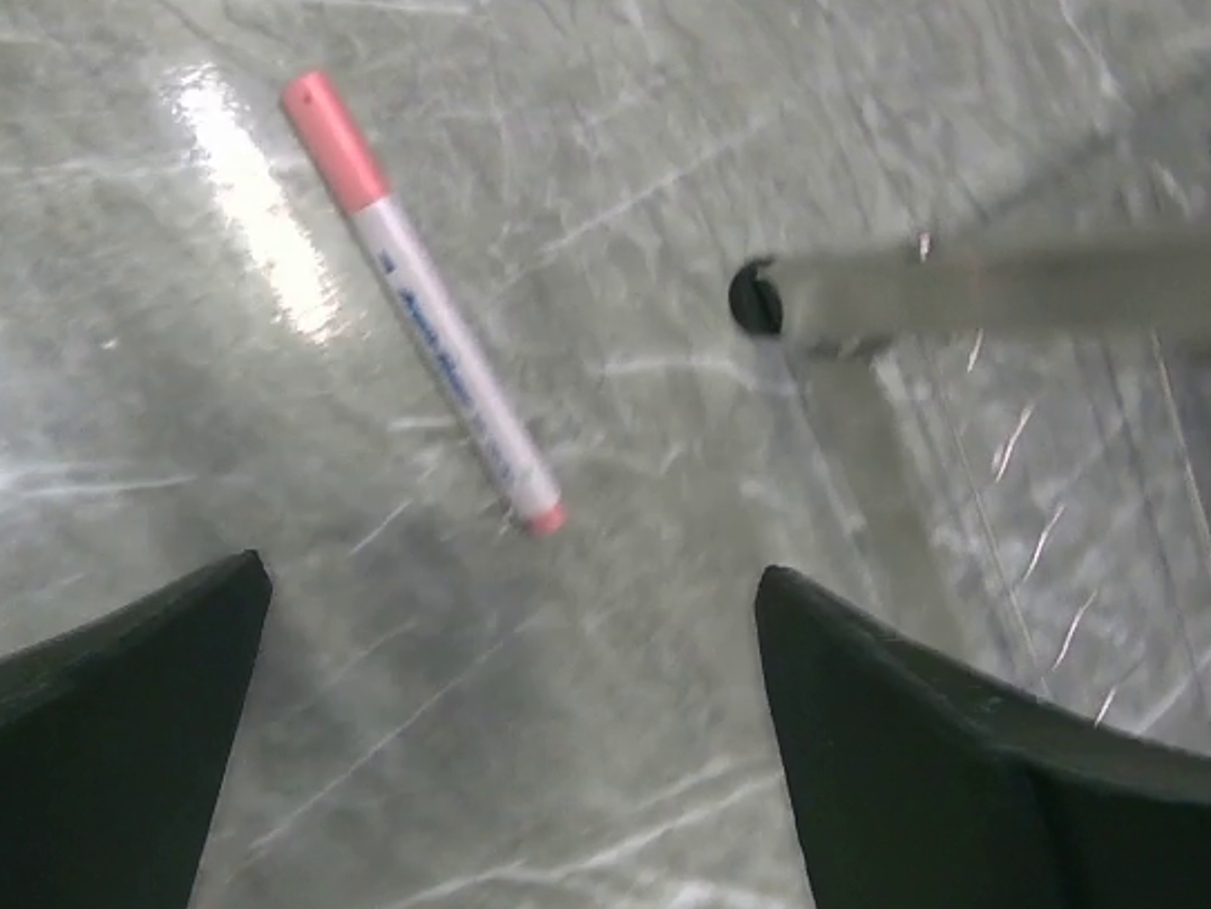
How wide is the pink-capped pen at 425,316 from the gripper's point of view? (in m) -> 0.013
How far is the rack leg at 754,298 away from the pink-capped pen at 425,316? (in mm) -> 95
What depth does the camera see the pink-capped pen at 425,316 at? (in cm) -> 20.9
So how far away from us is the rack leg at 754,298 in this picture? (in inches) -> 9.7
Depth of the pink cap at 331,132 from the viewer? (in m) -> 0.198
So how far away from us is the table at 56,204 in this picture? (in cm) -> 18.4
